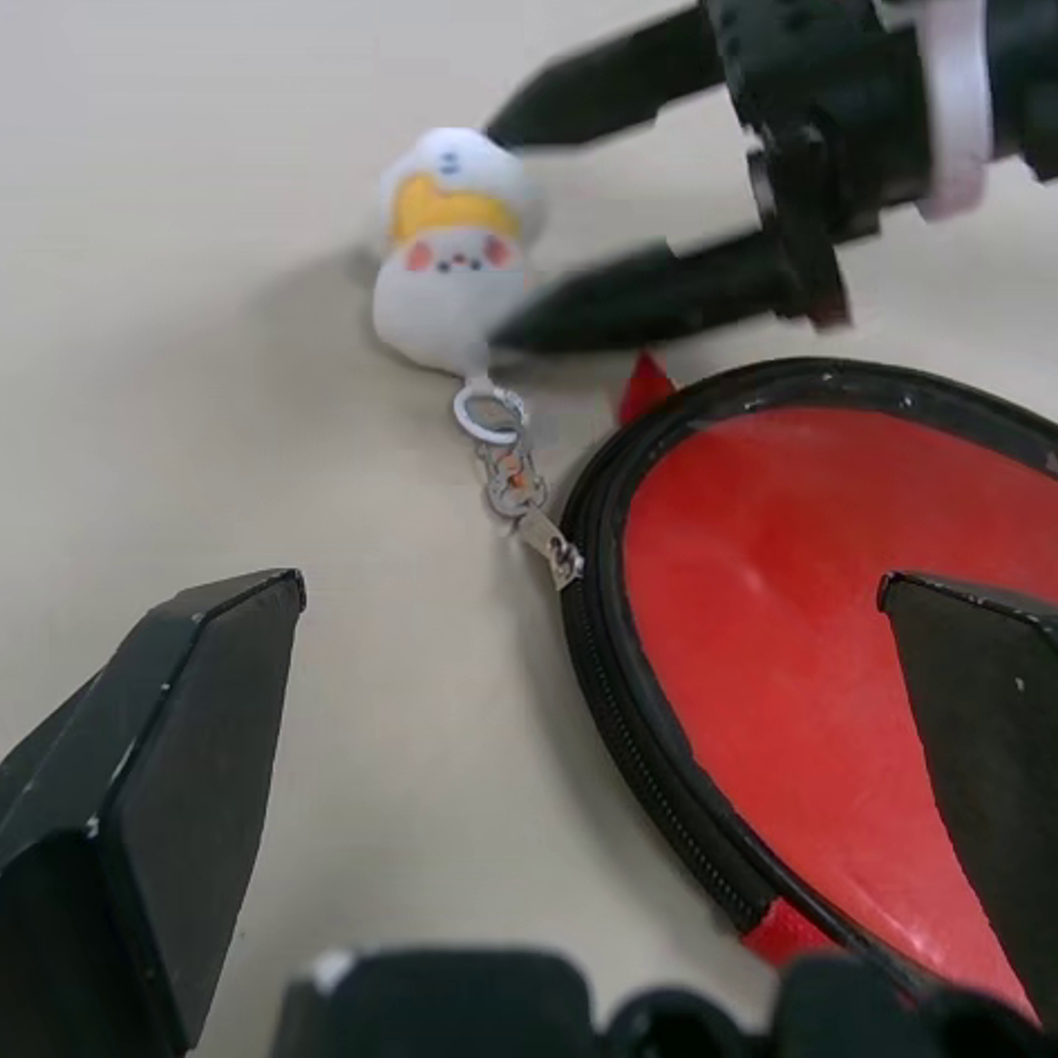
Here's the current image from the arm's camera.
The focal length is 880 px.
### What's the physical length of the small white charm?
Roughly 7.3 centimetres.

